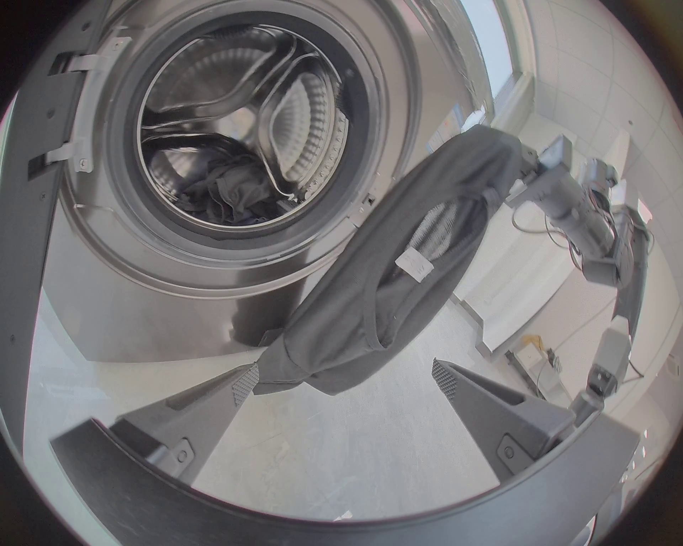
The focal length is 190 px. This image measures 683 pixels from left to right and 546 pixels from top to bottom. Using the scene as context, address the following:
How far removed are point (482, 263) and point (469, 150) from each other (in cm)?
233.3

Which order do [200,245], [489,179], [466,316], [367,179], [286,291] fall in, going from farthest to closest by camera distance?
[466,316], [286,291], [367,179], [200,245], [489,179]

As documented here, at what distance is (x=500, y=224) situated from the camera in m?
1.689

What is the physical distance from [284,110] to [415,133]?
317mm

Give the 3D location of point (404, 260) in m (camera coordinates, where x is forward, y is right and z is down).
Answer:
(0.171, 0.060, -0.012)

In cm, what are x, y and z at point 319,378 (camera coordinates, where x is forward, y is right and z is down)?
(28.2, -3.6, 17.7)

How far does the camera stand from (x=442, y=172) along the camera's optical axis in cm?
14.9

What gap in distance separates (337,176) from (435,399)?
2.997ft

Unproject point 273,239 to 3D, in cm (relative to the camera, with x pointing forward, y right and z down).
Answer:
(27.9, -10.7, -5.3)

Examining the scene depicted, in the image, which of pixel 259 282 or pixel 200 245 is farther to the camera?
pixel 259 282

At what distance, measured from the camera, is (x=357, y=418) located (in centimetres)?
45.0

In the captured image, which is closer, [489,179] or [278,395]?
[489,179]

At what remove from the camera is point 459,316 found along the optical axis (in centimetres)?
177.2

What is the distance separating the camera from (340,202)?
0.276m

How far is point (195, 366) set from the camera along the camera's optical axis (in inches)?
13.07

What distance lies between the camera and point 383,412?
506 mm

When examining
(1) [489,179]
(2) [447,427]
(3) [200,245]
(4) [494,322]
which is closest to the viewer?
(1) [489,179]

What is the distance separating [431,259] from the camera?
165 mm

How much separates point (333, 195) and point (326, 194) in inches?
0.81

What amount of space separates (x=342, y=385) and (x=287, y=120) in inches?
22.77

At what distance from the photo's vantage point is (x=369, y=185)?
11.06 inches

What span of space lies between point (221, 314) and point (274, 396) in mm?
260

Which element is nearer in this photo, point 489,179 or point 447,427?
point 489,179
